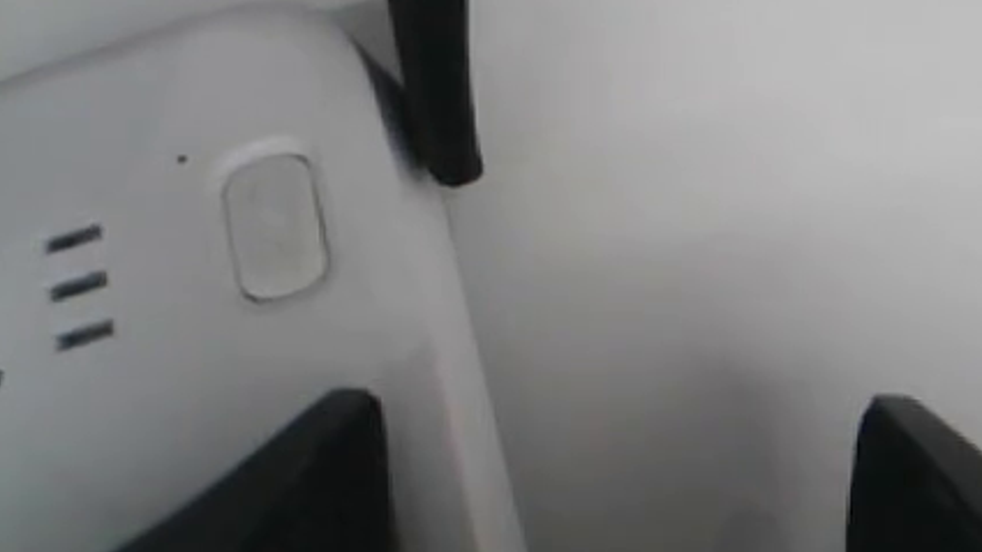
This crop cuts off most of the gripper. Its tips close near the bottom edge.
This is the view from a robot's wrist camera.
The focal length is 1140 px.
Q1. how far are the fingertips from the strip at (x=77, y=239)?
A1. 7.2 centimeters away.

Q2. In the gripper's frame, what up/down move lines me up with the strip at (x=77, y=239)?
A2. Move the gripper 2.4 centimeters up.

